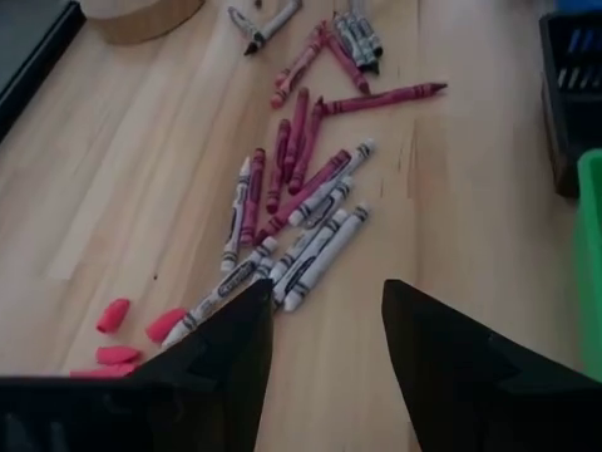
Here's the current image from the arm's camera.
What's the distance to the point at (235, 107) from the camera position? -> It's roughly 34.1 centimetres from the lens.
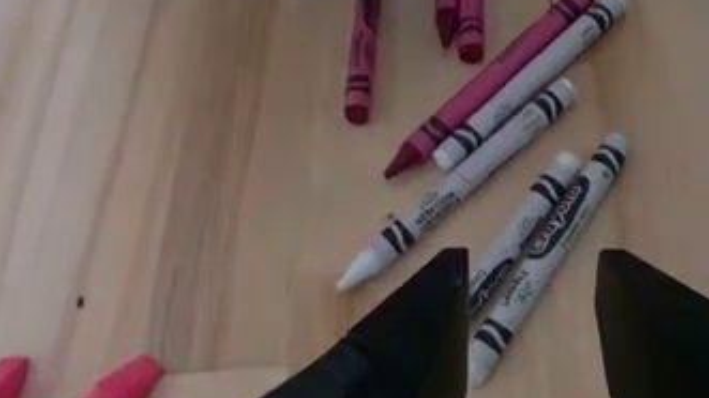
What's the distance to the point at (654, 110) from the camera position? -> It's roughly 19.8 centimetres from the lens.
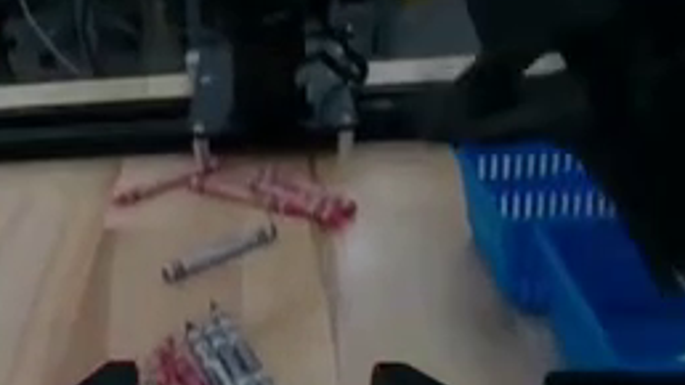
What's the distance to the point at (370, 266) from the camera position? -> It's roughly 50.5 centimetres from the lens.
